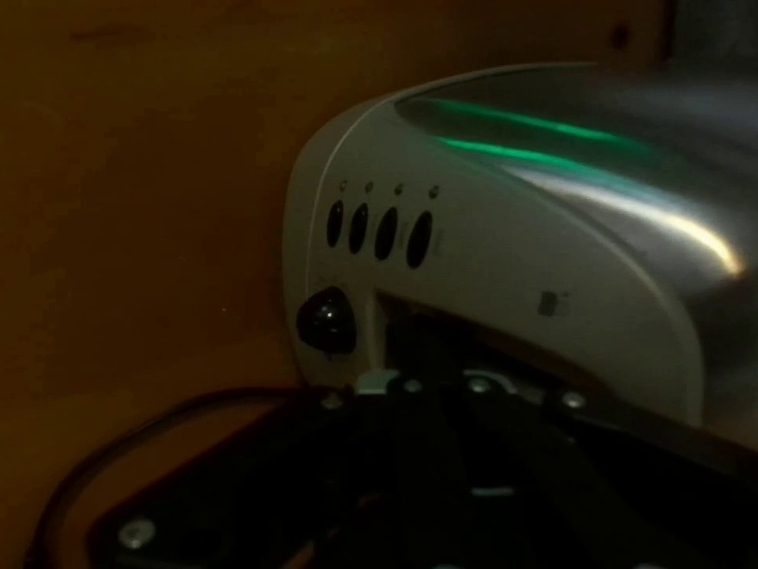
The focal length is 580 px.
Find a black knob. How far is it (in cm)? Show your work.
Pixel: (327, 329)
Endpoints: (326, 289), (326, 352)
Apparent span = 352 - 289 = 63 px
Actual span ~ 2.3 cm
Distance from the camera = focal length * actual span / apparent span = 580 * 2.3 / 63 = 21.2 cm
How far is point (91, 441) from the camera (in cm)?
25.5
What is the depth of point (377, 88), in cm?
27.4
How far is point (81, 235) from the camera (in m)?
0.23
